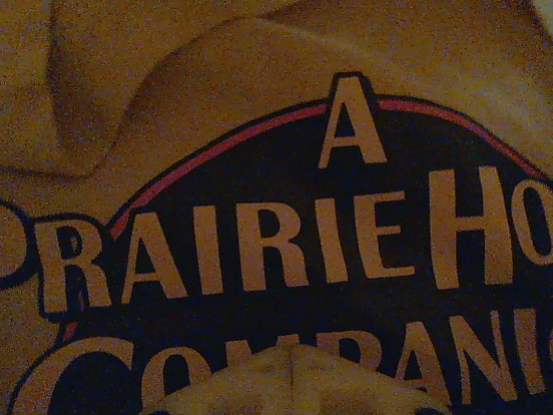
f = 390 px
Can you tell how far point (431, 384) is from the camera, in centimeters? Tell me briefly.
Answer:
From where the picture was taken, point (431, 384) is about 9.7 cm away.
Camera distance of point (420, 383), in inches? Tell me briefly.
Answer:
From the lens, point (420, 383) is about 3.8 in away.
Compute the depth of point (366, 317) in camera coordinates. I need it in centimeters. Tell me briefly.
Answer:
Looking through the camera, point (366, 317) is about 9.8 cm away.
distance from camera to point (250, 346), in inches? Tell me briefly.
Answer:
Point (250, 346) is at a depth of 3.8 in.
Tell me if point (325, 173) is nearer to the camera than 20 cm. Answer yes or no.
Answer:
yes
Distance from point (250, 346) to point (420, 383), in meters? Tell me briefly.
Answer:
As the crow flies, point (420, 383) to point (250, 346) is 0.044 m.
